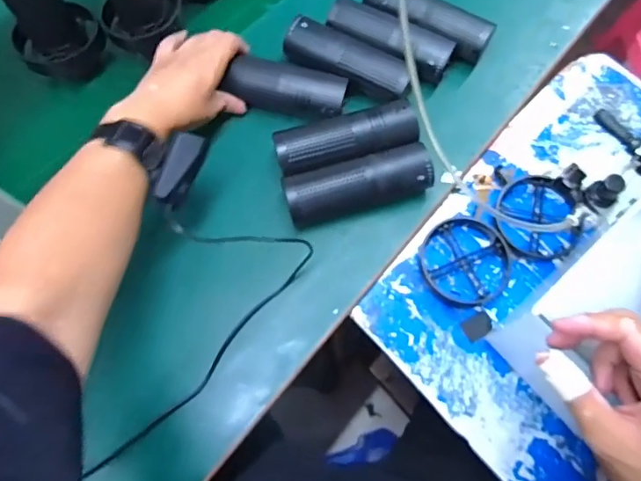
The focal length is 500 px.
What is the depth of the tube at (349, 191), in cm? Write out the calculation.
Edge pixels: (287, 206), (432, 165)
Physical size ≈ 17.0 cm
Apparent size = √((432 − 287)² + (206 − 165)²) = 151 px
Distance = focal length × physical size / apparent size = 500 × 17.0 / 151 = 56.3 cm
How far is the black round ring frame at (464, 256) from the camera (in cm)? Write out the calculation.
Edge pixels: (418, 261), (511, 261)
Physical size ≈ 10.3 cm
Apparent size = 511 − 418 = 93 px
Distance = focal length × physical size / apparent size = 500 × 10.3 / 93 = 55.4 cm
